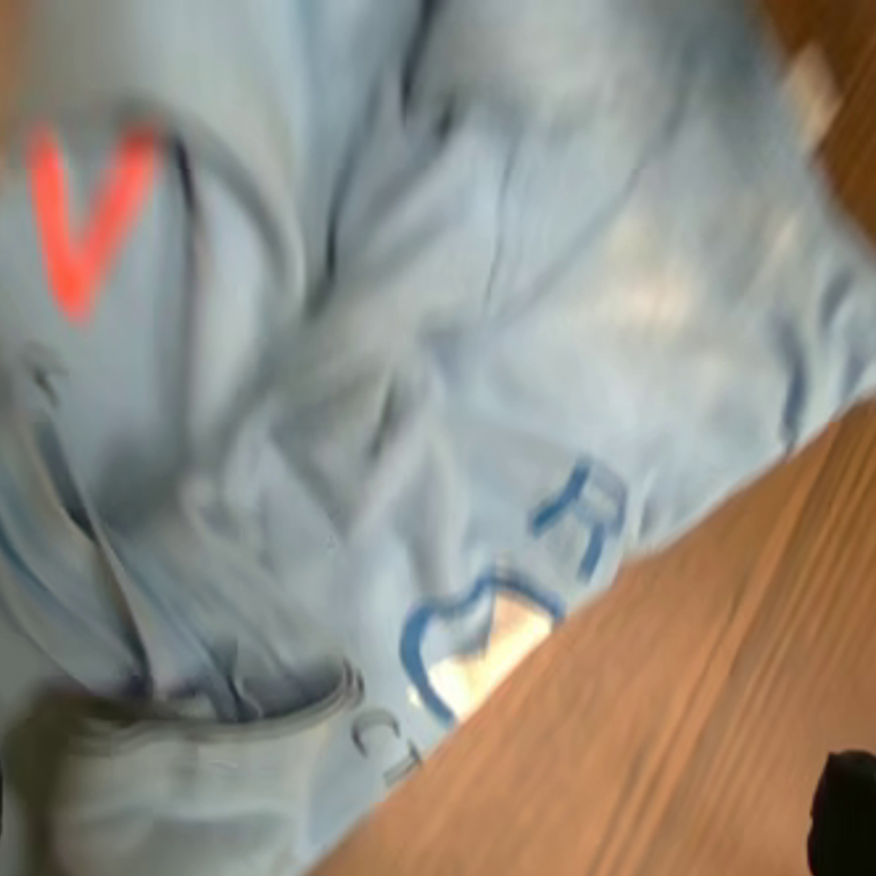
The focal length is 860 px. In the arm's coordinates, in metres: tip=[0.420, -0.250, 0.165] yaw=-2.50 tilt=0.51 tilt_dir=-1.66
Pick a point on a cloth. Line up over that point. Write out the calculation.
Cloth: at (170, 515)
Going straight down, the gripper lands at: (214, 559)
Offset right in the image: about -0.011 m
Offset up in the image: about 0.012 m
Image right, in the arm's axes = (cos(yaw), sin(yaw)) = (cos(-2.50), sin(-2.50)) = (-0.801, -0.598)
Image up, in the arm's axes = (-sin(yaw), cos(yaw)) = (0.598, -0.801)
Move = offset right * image right + offset up * image up = -0.011 * (-0.801, -0.598) + 0.012 * (0.598, -0.801) = (0.016, -0.003) m
Goal = tip + move = (0.420, -0.250) + (0.016, -0.003) = (0.436, -0.253) m
Distance to move = sqrt(0.016^2 + (-0.003)^2) = 0.016 m
Lined up before moving (within 0.02 m)? 0.016 < 0.02, so yes
